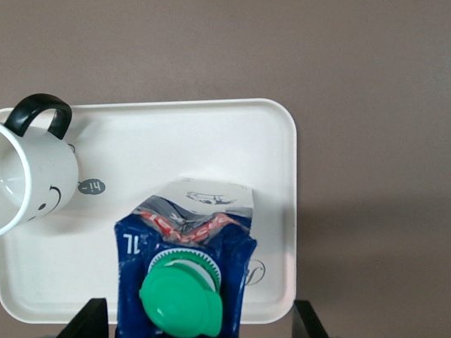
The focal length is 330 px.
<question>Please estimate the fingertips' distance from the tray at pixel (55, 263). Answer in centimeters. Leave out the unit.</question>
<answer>24.3</answer>
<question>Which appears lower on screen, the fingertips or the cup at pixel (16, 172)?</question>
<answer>the fingertips</answer>
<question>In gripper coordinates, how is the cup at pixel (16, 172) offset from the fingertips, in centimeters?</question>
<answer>left by 19.3, then up by 6.0, then forward by 16.4</answer>
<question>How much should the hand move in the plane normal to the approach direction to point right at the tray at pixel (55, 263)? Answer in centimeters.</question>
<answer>left by 16.5, then down by 3.6</answer>
